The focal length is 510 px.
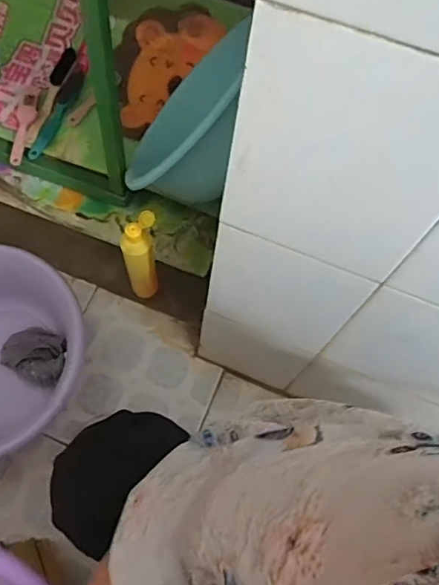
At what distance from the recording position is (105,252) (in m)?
1.047

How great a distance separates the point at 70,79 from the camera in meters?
1.072

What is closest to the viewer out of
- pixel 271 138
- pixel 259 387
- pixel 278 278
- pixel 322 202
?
pixel 271 138

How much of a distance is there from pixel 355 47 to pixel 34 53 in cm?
104.3

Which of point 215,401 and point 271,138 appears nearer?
point 271,138

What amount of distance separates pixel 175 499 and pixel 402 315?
1.109 ft

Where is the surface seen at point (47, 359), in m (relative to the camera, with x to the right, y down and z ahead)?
(-0.313, 0.123, 0.908)

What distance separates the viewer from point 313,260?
1.703 ft

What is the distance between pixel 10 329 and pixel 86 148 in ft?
1.339

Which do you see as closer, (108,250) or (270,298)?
(270,298)

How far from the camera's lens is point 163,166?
831 mm

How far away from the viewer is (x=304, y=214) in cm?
47.9

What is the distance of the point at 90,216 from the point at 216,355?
0.403 metres

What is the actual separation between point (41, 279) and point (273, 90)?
595 millimetres

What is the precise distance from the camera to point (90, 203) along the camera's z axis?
1.056m

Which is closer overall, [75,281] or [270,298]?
[270,298]

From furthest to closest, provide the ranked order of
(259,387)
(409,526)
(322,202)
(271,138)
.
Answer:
(259,387) → (322,202) → (271,138) → (409,526)

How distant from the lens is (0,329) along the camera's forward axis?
0.987m

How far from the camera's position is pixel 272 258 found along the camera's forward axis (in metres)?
0.543

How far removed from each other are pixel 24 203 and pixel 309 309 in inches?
27.88

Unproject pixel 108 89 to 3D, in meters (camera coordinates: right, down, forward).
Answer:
(-0.176, -0.321, 0.791)

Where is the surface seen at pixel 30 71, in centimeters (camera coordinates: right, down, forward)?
(-42.2, -49.4, 110.8)

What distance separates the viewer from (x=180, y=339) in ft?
3.139
